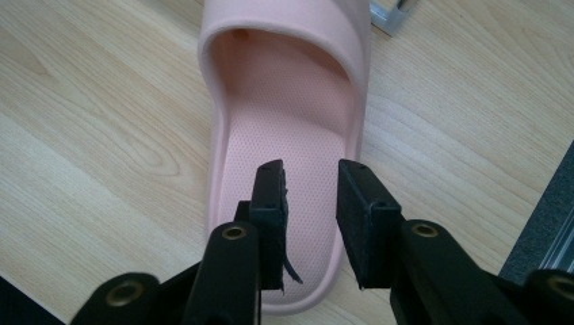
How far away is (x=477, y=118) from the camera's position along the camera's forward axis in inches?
8.34

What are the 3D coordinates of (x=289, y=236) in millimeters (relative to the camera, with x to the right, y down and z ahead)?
(1, 42, 167)

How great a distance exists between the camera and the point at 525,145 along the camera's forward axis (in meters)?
0.21

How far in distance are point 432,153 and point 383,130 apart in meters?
0.04

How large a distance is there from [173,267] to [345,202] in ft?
0.49

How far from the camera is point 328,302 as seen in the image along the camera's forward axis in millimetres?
192

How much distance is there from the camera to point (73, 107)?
204 millimetres

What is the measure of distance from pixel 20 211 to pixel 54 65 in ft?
0.34

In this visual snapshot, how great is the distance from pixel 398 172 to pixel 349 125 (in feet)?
0.20

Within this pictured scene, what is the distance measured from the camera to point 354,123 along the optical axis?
16.7cm

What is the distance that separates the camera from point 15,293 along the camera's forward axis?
18.9 cm

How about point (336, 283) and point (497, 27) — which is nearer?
point (336, 283)

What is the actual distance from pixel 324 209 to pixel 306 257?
0.096ft

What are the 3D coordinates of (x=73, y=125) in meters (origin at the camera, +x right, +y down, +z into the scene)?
(-0.148, -0.026, 0.203)

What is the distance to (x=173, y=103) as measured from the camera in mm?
207

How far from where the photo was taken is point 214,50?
0.465 ft

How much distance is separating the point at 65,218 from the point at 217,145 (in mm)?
120

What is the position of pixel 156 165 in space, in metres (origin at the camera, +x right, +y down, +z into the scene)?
(-0.089, 0.002, 0.201)

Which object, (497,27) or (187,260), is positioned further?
(497,27)

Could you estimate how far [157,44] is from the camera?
8.35 inches

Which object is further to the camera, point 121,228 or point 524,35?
point 524,35
